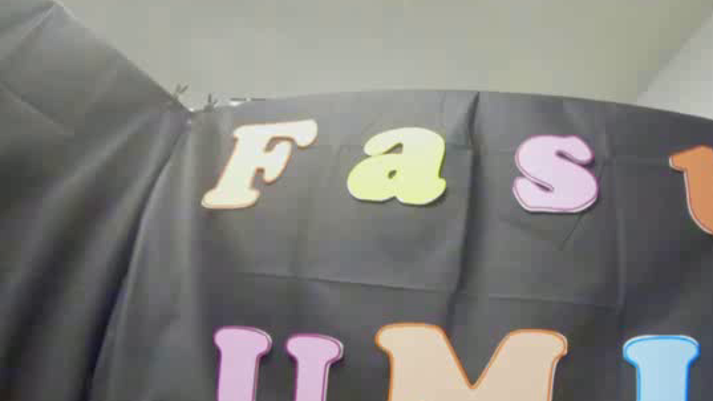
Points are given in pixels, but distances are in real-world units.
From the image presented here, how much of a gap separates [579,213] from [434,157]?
344 millimetres

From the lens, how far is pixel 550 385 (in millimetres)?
644

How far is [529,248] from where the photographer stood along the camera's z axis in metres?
0.81

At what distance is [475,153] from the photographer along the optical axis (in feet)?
3.16

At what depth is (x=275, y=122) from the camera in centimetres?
115.6

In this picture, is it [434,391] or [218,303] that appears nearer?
[434,391]

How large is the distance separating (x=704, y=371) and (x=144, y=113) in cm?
158.3

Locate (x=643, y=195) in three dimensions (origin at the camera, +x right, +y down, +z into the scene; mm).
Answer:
(614, -48, 811)

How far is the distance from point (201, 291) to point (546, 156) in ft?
2.76

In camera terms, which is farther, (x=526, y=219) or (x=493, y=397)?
(x=526, y=219)

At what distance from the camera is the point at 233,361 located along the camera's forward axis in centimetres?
80.9

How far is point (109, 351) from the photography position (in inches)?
34.19

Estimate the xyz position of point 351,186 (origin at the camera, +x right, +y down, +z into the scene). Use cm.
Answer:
(-1.3, -3.6, 97.3)

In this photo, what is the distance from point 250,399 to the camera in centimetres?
75.8

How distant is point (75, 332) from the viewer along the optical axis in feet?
2.72

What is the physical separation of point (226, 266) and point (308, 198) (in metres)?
0.25

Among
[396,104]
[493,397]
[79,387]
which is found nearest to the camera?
[493,397]

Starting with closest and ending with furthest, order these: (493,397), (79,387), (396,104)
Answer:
(493,397), (79,387), (396,104)

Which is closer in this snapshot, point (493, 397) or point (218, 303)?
point (493, 397)

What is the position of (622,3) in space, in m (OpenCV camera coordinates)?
(1.049, -1.109, 1.484)

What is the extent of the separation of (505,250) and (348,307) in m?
0.34

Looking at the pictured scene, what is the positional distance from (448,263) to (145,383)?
0.74 meters

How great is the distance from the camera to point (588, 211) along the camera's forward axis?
2.698 feet
